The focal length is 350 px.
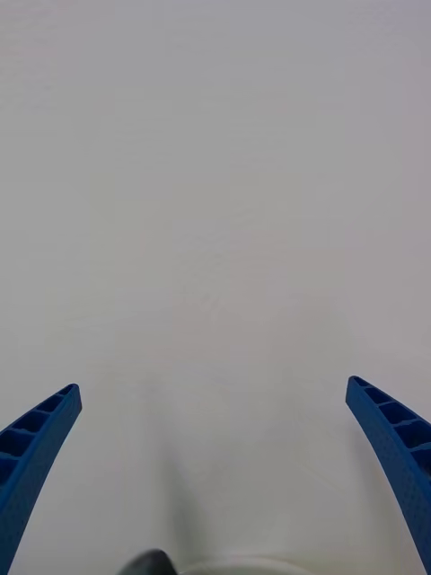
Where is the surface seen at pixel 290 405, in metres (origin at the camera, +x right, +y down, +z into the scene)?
(0.040, 0.061, 0.184)

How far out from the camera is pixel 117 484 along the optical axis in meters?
0.19

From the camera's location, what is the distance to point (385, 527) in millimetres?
179

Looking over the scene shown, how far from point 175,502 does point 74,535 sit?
0.07m

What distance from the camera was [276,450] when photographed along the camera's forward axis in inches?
7.27

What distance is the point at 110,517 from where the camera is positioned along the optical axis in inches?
7.71

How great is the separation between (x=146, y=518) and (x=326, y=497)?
3.87 inches

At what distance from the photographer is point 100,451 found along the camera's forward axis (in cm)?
19.3

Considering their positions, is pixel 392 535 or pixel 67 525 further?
pixel 67 525

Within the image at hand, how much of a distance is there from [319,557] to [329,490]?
0.125 ft

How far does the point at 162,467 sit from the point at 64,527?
73 mm

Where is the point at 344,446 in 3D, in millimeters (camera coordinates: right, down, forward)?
(68, 82, 182)

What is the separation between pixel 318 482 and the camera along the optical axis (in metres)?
0.18

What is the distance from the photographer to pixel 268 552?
0.19 metres

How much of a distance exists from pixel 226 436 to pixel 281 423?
30 millimetres

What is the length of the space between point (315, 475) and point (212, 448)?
5.6cm

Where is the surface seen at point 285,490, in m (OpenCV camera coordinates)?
(0.037, 0.107, 0.184)

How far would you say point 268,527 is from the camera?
7.33 inches

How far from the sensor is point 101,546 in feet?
0.66
